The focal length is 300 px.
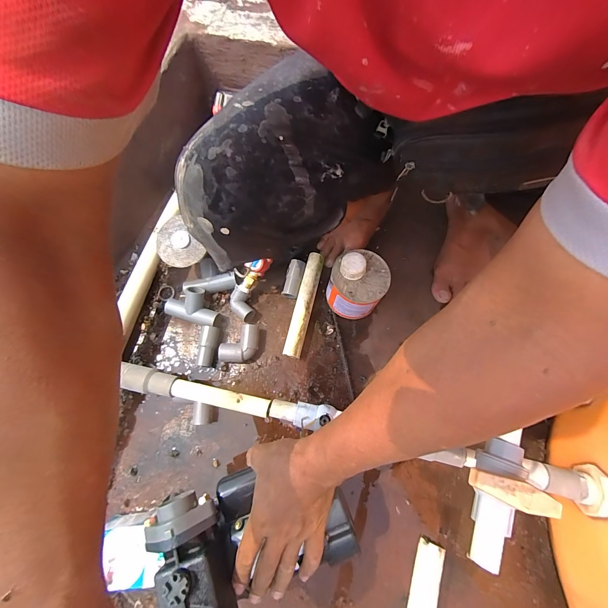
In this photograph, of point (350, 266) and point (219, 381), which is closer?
point (350, 266)

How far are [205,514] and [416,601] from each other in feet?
0.779

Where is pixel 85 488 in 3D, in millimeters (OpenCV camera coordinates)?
(-117, 99, 159)

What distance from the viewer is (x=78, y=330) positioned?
0.165 meters

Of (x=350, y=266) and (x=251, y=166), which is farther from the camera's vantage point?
(x=350, y=266)

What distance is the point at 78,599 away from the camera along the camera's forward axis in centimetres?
14.6

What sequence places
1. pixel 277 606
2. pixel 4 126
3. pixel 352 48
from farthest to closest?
pixel 277 606 → pixel 352 48 → pixel 4 126

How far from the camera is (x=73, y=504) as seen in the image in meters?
0.153

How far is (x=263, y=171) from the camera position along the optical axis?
0.270 m

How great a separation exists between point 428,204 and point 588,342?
20.46 inches

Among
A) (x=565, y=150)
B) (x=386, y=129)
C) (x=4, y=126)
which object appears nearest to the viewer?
(x=4, y=126)

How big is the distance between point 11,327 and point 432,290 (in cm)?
58.6

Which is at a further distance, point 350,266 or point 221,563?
point 350,266

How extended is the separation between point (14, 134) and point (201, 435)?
1.654 feet

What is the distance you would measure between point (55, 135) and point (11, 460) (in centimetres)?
14.9

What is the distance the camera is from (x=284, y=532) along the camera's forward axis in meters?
0.327

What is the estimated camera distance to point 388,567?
0.452m

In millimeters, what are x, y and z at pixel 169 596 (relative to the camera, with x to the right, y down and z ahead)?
(-132, 288, 292)

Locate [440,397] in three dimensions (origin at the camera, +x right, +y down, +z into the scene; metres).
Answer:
(0.094, 0.064, 0.204)

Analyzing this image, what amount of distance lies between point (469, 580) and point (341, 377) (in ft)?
1.127

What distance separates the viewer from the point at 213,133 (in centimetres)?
27.2

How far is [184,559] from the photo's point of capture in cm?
31.7

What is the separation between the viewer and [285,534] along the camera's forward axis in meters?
0.328
